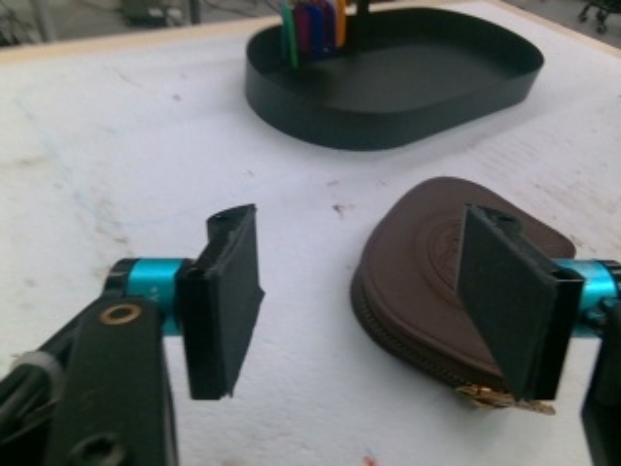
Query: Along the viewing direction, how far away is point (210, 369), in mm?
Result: Roughly 79 mm from the viewpoint.
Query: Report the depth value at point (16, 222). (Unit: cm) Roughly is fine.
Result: The camera is 21 cm from point (16, 222).
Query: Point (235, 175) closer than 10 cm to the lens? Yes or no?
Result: no
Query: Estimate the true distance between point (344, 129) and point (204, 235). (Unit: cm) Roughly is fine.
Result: Approximately 12 cm.
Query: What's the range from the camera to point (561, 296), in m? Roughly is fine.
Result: It's roughly 0.07 m from the lens.
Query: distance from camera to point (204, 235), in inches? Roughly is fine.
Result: Approximately 9 in.
